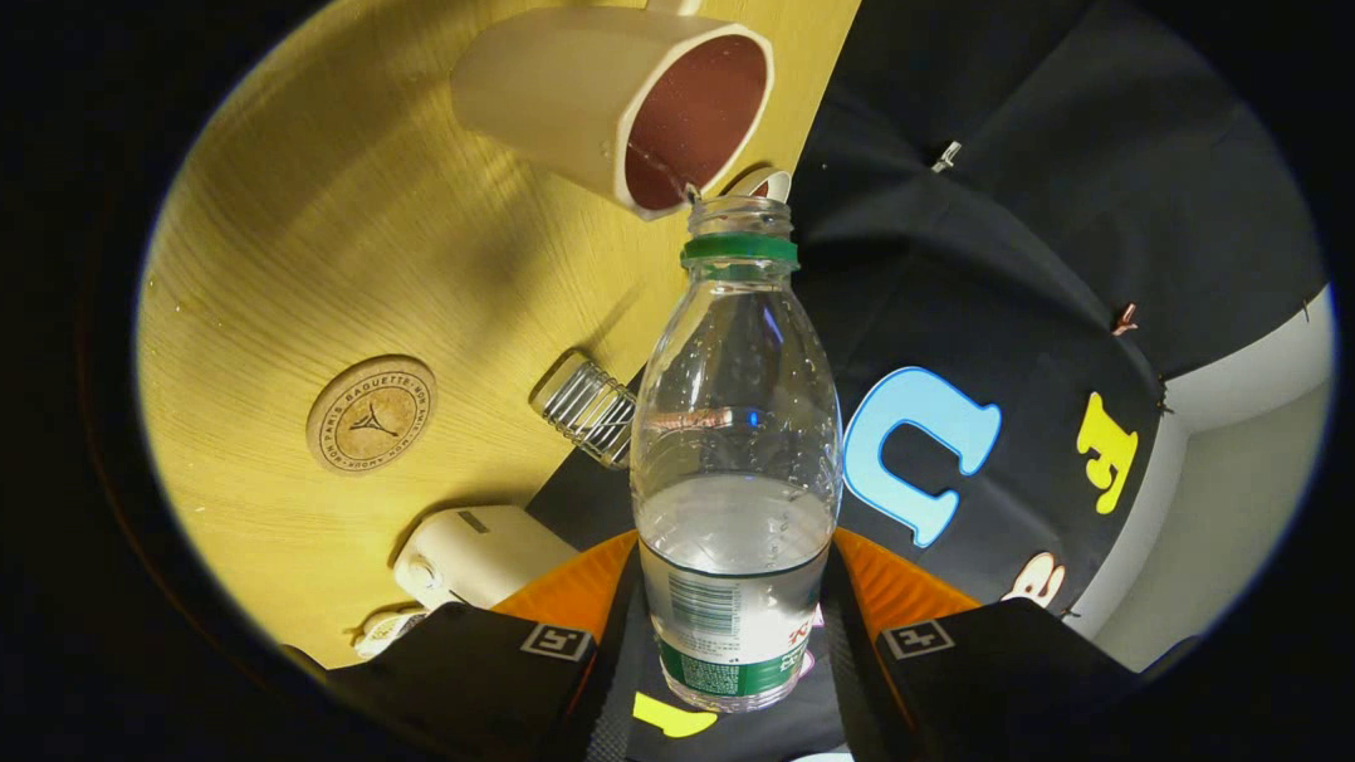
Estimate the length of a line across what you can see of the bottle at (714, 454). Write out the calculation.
True span ≈ 5.5 cm
Endpoints: (631, 456), (838, 452)
Span in the image = sqrt((838 - 631)^2 + (456 - 452)^2) = 207 px
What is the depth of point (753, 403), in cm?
9.6
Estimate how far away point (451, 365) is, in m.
0.240
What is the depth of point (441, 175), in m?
0.143
